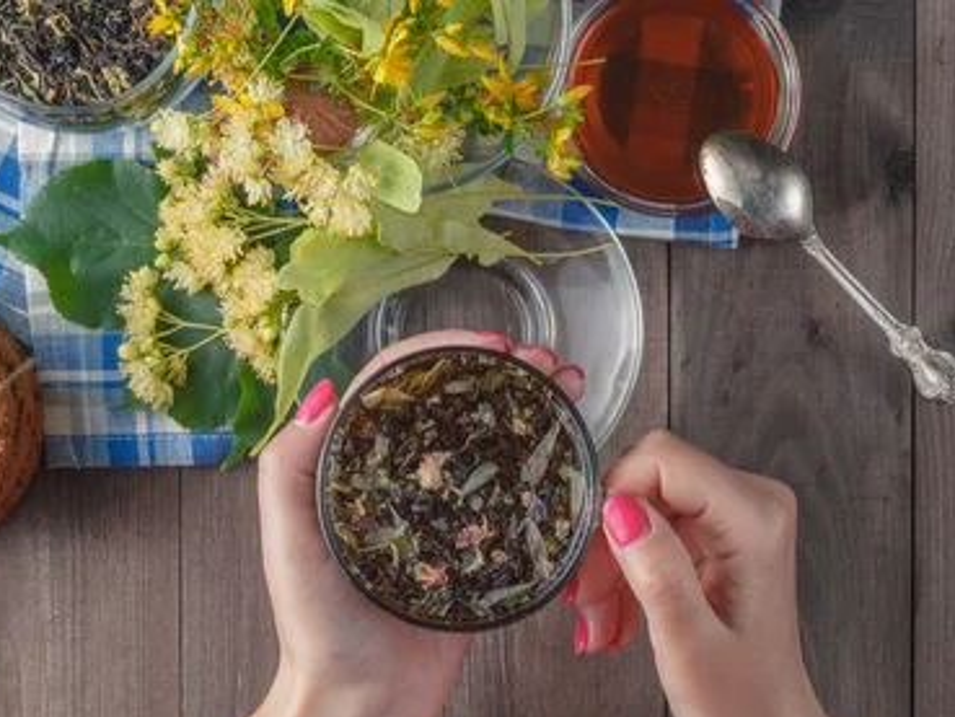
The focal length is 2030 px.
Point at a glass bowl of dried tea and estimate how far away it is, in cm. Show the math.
Pixel: (459, 490)
Edges: (392, 363), (529, 614)
Size in the image = sqrt((529 - 392)^2 + (614 - 363)^2) = 286 px
Physical size ≈ 8.5 cm
Distance = focal length * physical size / size in the image = 2030 * 8.5 / 286 = 60.3 cm
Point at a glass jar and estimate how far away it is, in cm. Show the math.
Pixel: (345, 513)
Edges: (317, 482), (601, 500)
Size in the image = sqrt((601 - 317)^2 + (500 - 482)^2) = 285 px
Physical size ≈ 8.5 cm
Distance = focal length * physical size / size in the image = 2030 * 8.5 / 285 = 60.5 cm
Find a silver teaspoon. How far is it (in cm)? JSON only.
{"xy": [790, 218], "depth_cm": 69.4}
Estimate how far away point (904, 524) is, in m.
0.74
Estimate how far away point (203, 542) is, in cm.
74.0
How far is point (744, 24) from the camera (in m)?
0.69
